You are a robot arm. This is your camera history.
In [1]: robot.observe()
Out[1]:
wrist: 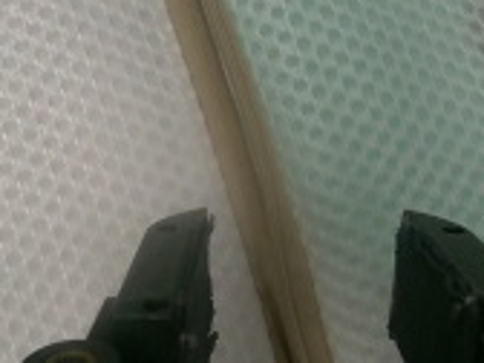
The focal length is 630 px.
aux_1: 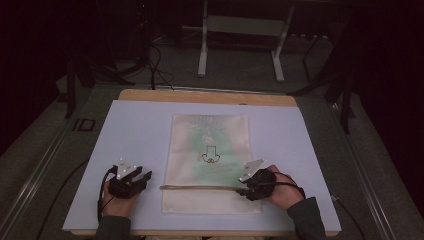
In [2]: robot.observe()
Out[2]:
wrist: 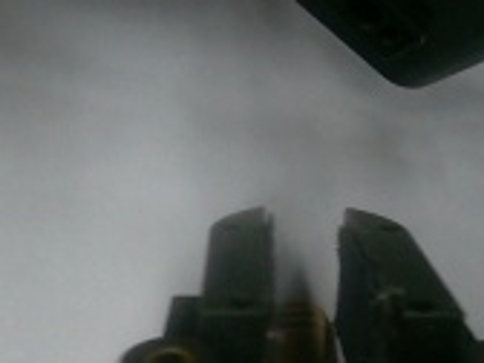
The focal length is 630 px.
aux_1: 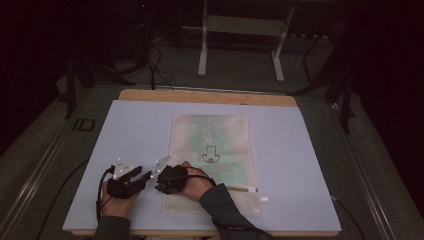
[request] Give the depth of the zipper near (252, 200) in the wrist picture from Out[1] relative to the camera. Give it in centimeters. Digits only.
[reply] 13.3
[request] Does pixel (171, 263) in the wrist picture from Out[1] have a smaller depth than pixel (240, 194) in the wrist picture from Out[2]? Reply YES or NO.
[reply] YES
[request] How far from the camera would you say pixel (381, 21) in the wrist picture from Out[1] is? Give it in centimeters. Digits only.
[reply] 14.6
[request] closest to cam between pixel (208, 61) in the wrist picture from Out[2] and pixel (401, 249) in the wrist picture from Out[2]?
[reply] pixel (401, 249) in the wrist picture from Out[2]
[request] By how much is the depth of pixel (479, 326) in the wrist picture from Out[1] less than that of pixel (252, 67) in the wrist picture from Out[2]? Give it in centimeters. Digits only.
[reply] 6.2
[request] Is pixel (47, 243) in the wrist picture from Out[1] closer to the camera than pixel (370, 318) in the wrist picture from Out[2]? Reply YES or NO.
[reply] NO
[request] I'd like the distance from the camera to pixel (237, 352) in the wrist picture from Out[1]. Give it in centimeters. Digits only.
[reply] 12.6
